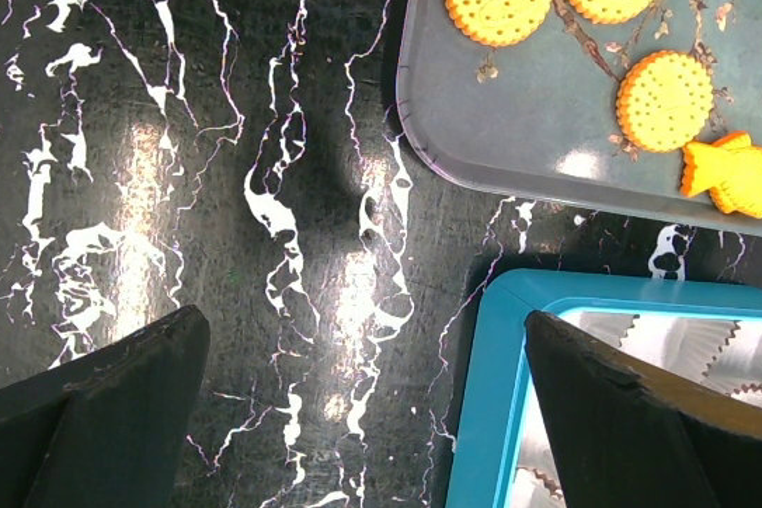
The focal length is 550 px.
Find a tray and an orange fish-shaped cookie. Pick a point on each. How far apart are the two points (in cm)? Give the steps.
Tray: at (512, 119), depth ≈ 26.2 cm
Orange fish-shaped cookie: at (744, 178), depth ≈ 27.5 cm
Difference in the image plane ≈ 12.4 cm
Depth difference = 27.5 - 26.2 = 1.3 cm
Distance = √(difference in the image plane² + depth difference²) = √(12.4² + 1.3²) = 12.5 cm
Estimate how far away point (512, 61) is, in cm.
25.5
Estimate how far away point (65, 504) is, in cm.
7.9
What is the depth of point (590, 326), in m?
0.281
